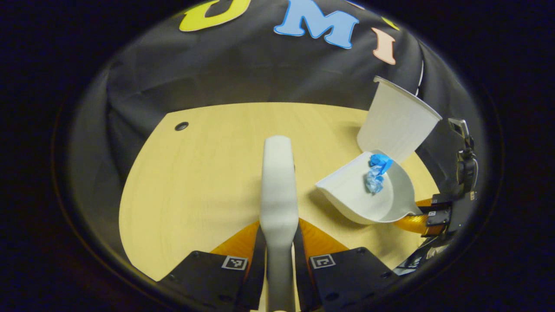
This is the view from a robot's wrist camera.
Q1. How far does pixel x=309, y=61 lie from the point of view of this shot, in inches?
A1. 14.8

Q2. Work out how far pixel x=321, y=85 is from the camera's viewpoint. Use inches.
A2. 18.5

Q3. Order pixel x=366, y=93 and pixel x=182, y=209 by distance to the camera: which is closest?
A3. pixel x=182, y=209

